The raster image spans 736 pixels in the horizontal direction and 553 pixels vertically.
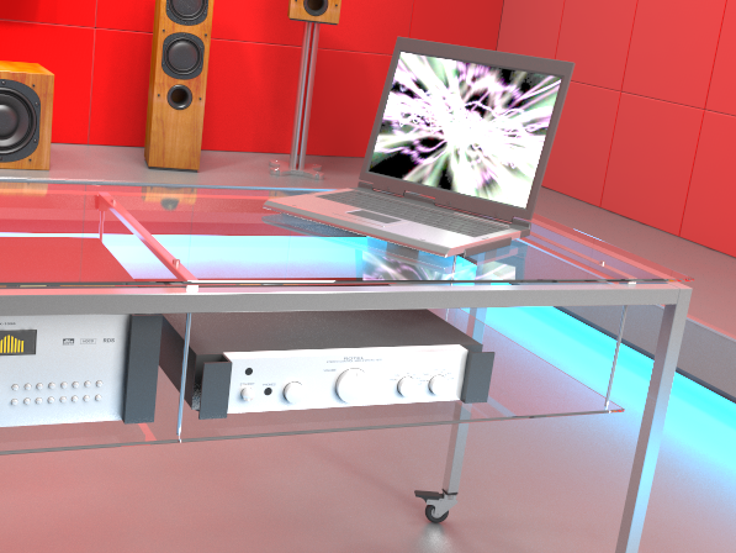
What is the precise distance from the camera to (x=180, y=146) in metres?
4.35

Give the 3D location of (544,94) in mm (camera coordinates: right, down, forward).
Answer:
(285, -295, 1781)

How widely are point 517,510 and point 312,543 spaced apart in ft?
1.65

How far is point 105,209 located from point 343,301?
439 mm

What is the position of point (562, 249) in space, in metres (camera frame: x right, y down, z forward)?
(0.31, -0.04, 1.74)

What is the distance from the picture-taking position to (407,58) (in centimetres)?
192

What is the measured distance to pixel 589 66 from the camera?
190 inches

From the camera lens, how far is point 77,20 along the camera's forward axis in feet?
14.9

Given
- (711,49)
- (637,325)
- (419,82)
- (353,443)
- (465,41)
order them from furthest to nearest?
(465,41), (711,49), (637,325), (353,443), (419,82)

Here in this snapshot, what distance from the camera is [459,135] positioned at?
185 centimetres

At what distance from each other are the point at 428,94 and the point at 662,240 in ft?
8.42

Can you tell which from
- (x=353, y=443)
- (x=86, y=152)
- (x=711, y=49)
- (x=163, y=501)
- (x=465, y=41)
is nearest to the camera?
(x=163, y=501)

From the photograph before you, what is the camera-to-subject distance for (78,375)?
1.32 m

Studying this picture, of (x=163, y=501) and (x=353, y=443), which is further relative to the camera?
(x=353, y=443)

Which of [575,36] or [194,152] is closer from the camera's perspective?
[194,152]

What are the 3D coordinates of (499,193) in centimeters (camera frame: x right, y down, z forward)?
(22, -14, 180)

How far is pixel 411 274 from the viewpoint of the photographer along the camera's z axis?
1469mm

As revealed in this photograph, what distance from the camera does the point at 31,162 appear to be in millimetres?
4026

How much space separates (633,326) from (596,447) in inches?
26.8

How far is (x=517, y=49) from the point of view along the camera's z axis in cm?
531

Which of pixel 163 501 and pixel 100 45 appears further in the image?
pixel 100 45

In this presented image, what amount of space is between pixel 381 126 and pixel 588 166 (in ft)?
10.0

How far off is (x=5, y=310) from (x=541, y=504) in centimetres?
153
